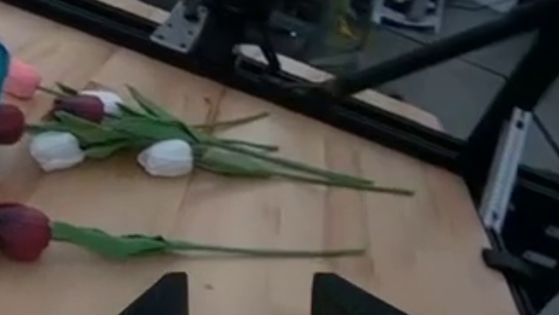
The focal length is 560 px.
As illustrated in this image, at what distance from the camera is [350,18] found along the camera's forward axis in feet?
10.425

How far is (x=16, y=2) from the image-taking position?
69.4cm

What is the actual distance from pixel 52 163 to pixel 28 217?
10.0 centimetres

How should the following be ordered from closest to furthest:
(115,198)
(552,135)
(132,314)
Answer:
(132,314), (115,198), (552,135)

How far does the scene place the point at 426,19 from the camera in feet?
10.482

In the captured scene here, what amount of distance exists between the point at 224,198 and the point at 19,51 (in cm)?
29.9

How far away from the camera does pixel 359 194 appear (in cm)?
62.9

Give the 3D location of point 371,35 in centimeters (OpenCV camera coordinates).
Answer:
(51.0, -69.2, 338.1)

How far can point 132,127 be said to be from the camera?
500mm

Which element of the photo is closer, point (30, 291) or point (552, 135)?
point (30, 291)

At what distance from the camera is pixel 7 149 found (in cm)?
46.0

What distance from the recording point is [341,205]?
1.962 ft

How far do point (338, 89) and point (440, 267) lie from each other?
273 millimetres

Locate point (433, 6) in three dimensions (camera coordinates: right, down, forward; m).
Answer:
(0.797, -0.791, 3.164)

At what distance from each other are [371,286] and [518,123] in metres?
0.341

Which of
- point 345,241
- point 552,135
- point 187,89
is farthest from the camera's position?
point 552,135

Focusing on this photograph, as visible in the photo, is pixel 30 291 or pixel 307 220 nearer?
pixel 30 291

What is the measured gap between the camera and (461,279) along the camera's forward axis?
1.870 feet

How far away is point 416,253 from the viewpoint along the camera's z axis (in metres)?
0.576

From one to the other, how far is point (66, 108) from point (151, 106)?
0.095m

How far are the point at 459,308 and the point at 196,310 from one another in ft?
0.852

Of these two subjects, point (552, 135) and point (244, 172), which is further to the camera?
point (552, 135)

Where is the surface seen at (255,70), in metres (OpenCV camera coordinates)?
(-0.034, -0.114, 0.755)
